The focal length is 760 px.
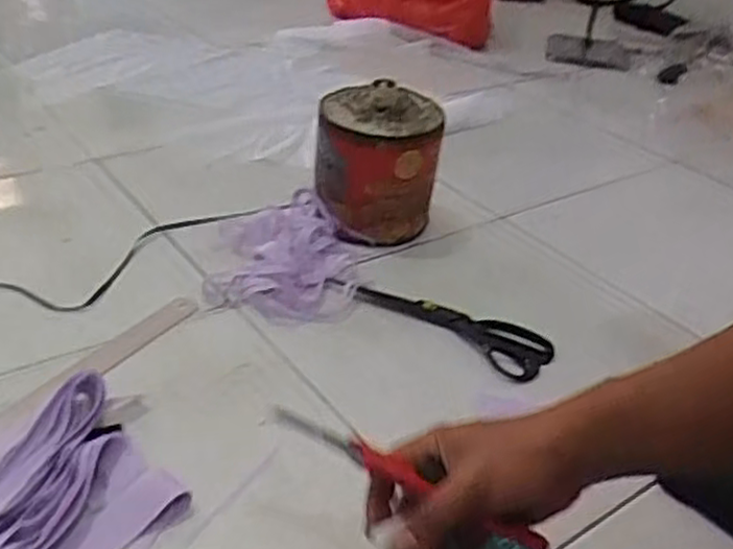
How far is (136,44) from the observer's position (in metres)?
1.447

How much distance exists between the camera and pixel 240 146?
1116 millimetres

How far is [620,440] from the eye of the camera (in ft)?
1.456

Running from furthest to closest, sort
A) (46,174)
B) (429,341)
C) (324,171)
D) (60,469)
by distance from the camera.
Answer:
(46,174) > (324,171) > (429,341) > (60,469)

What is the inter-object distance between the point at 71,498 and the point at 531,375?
1.405 feet

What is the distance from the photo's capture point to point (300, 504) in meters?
0.584

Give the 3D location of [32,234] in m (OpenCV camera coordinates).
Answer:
(-0.381, -0.046, 0.863)

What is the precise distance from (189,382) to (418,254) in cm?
33.9

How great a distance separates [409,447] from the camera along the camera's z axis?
467mm

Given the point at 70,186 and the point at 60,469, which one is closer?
the point at 60,469

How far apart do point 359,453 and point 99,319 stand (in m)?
0.381

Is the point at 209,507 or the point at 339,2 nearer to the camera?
the point at 209,507

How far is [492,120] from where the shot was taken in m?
1.335

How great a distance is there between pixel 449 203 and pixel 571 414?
0.569m

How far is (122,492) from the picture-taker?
1.831 ft

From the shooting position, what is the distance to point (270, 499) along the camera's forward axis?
583 mm

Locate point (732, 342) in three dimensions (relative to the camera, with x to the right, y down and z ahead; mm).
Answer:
(212, 40, 437)

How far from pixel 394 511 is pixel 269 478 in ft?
0.553

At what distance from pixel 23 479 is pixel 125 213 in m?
0.422

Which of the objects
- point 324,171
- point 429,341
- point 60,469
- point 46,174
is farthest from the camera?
point 46,174

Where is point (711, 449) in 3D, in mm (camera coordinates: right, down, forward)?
(200, 101, 437)

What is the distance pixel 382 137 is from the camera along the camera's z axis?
2.742ft

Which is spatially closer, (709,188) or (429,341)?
(429,341)
